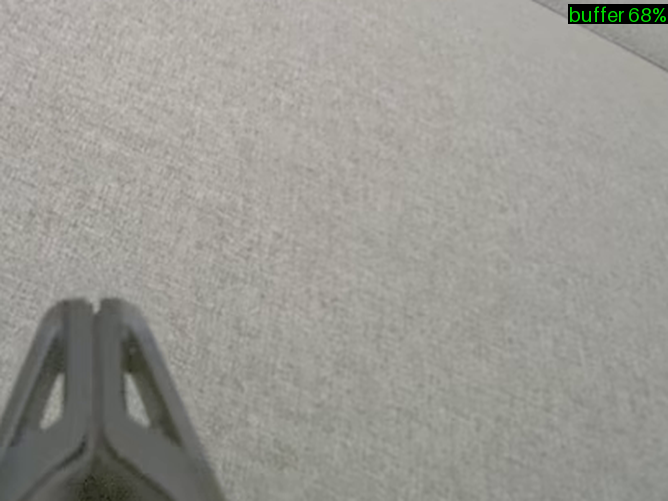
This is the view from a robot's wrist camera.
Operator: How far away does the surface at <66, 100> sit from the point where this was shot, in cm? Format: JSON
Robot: {"result_cm": 20.0}
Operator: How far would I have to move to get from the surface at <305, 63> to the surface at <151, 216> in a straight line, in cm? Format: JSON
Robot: {"result_cm": 10.5}
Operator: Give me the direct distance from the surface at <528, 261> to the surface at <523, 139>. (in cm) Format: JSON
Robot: {"result_cm": 6.8}
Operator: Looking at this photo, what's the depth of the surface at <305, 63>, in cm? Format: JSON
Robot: {"result_cm": 27.5}
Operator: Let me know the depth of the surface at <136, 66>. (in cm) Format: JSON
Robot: {"result_cm": 22.4}
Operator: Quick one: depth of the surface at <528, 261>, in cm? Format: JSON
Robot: {"result_cm": 26.6}
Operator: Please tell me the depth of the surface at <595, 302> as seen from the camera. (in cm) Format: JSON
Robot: {"result_cm": 27.2}
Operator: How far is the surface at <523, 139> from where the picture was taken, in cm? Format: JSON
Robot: {"result_cm": 31.8}
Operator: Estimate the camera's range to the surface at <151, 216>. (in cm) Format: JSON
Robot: {"result_cm": 19.2}
